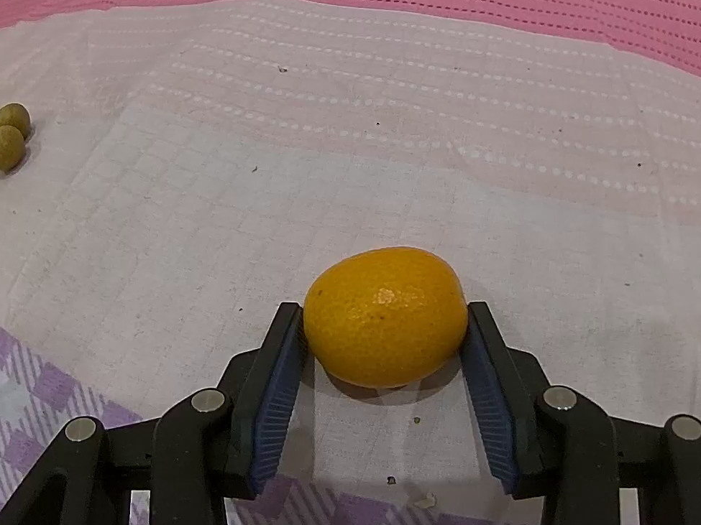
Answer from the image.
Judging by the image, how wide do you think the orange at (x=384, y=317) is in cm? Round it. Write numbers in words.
Four centimetres
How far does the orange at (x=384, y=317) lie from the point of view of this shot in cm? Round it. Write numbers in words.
Ten centimetres
